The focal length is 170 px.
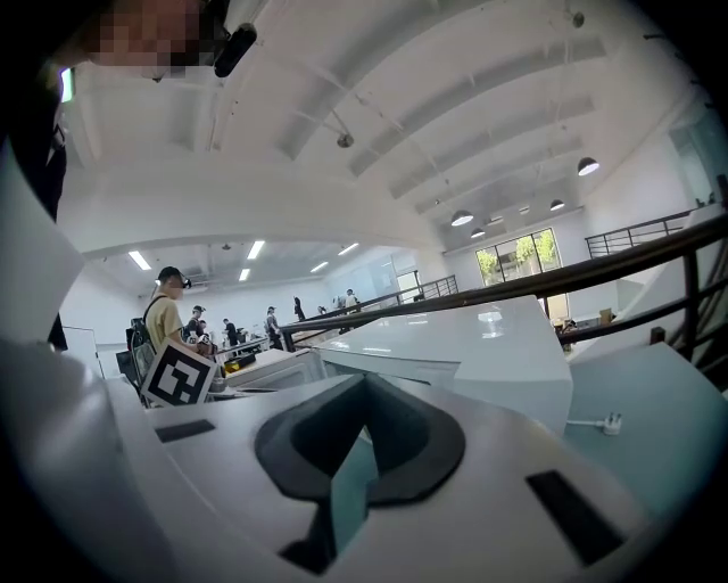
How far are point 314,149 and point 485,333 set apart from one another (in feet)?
11.166

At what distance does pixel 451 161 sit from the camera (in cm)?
314.6

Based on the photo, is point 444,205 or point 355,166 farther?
point 444,205

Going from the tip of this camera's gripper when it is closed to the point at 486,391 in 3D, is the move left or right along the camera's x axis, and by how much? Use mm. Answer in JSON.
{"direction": "right", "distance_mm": 102}

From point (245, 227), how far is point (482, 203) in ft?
19.720

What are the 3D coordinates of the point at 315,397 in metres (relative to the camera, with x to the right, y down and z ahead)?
(-0.026, 0.053, 0.074)

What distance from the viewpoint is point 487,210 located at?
14.559ft

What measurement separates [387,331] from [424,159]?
4276 millimetres

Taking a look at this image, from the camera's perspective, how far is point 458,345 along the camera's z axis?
7.60 inches

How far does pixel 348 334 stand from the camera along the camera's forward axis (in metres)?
0.454

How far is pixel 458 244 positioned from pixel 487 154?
9.810 feet

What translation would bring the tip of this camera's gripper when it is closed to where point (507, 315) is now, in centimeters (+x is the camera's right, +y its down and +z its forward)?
(23.1, -1.1, 12.3)

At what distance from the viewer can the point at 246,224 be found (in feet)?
5.843

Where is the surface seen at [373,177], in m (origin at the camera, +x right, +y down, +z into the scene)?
(0.124, -2.587, 3.518)

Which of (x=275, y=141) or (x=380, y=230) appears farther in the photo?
(x=380, y=230)

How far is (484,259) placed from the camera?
4.955 metres

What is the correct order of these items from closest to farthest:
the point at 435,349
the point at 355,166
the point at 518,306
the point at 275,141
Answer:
1. the point at 435,349
2. the point at 518,306
3. the point at 275,141
4. the point at 355,166

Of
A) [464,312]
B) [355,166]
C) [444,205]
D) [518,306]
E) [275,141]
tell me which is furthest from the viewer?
[444,205]

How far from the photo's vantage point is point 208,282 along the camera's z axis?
392.8 centimetres

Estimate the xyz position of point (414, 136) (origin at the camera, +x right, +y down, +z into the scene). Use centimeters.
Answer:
(86.1, -286.3, 250.1)

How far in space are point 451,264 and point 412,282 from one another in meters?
1.710

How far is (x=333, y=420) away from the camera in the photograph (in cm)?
7.5

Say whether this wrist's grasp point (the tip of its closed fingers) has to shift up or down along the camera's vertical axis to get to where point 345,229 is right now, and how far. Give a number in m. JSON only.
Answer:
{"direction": "up", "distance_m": 1.145}

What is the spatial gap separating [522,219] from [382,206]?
4.323 meters

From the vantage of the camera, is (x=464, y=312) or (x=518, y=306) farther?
(x=464, y=312)

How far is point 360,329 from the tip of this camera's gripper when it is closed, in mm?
370

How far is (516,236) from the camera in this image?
4167 mm
